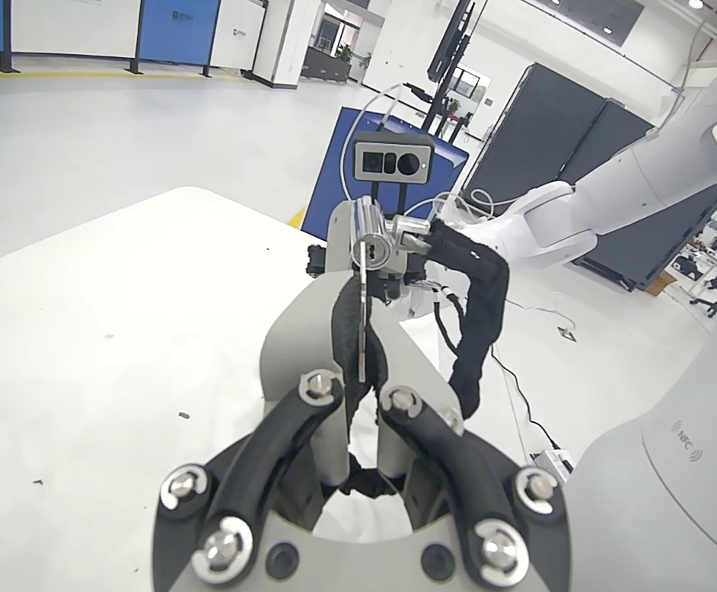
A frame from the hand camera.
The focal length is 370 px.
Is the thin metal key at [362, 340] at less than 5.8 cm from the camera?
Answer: nope
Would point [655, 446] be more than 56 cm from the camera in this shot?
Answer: nope
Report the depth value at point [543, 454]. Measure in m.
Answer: It's 1.346 m away.
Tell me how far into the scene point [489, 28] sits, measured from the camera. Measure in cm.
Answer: 549.7 cm, roughly.
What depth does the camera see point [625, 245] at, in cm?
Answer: 394.9 cm.
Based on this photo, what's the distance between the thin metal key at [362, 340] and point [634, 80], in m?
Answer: 7.460 m
